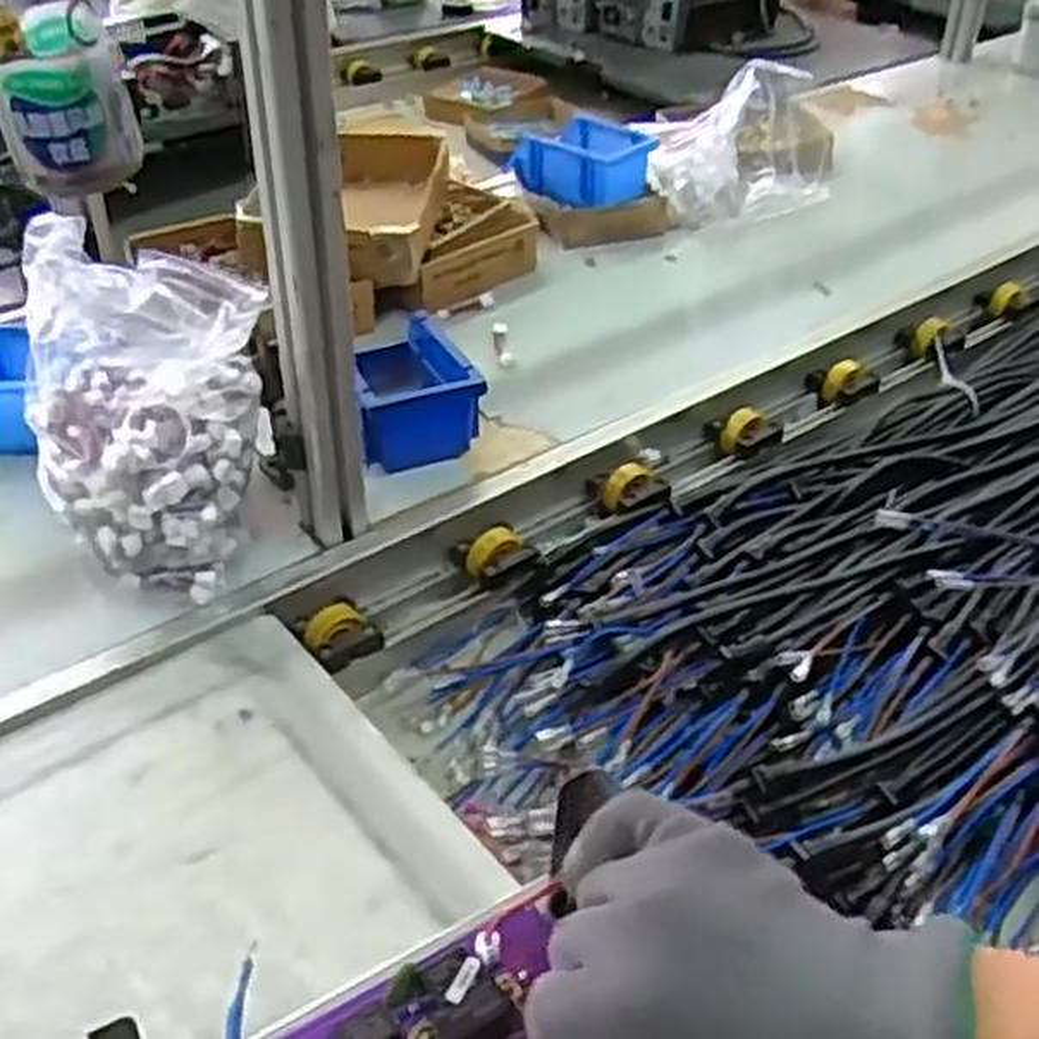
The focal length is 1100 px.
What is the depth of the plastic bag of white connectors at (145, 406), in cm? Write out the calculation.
Edges: (157, 251), (140, 584)
Real size ≈ 23.4 cm
Size in the image = √((157 − 140)² + (584 − 251)²) = 333 px
Depth = focal length × real size ÷ size in the image = 1100 × 23.4 ÷ 333 = 77.3 cm
